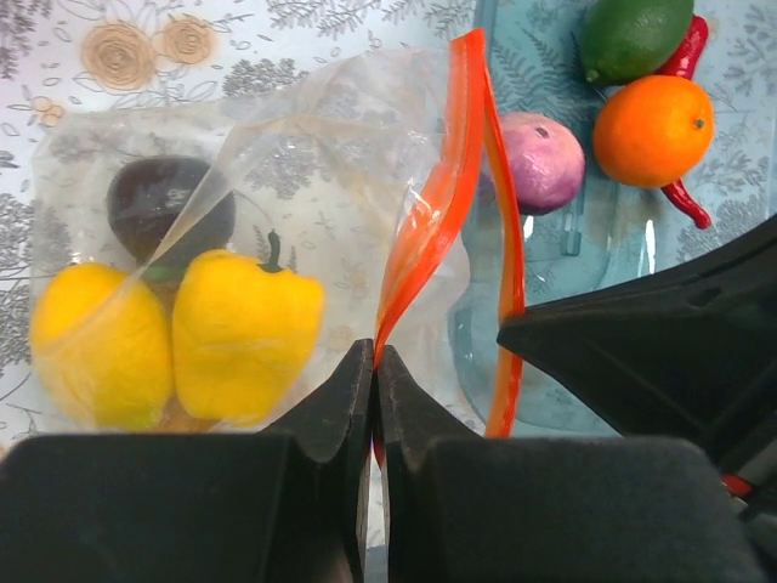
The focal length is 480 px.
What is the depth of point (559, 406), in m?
0.383
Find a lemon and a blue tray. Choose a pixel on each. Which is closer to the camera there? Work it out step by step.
Lemon: pixel (98, 327), depth ~ 21.5 cm
Blue tray: pixel (619, 233), depth ~ 39.0 cm
Depths: 21.5 < 39.0
Closer to the camera: lemon
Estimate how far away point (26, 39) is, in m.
0.268
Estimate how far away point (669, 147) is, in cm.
30.8
